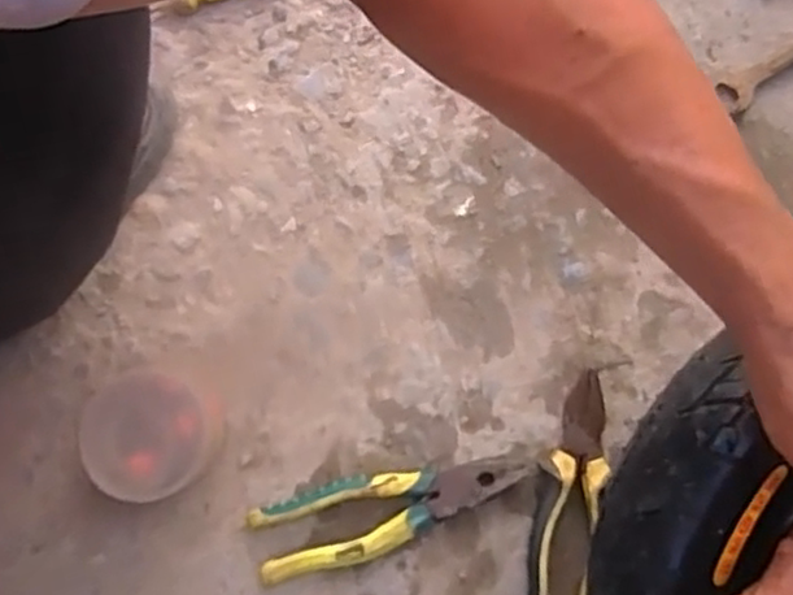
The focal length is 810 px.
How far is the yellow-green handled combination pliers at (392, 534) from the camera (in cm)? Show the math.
Opposite edges: (251, 529), (528, 459)
Actual size parallel to the image plane ≈ 20.2 cm
Apparent size = √((528 − 251)² + (529 − 459)²) = 286 px
Depth = focal length × actual size / apparent size = 810 × 20.2 / 286 = 57.2 cm
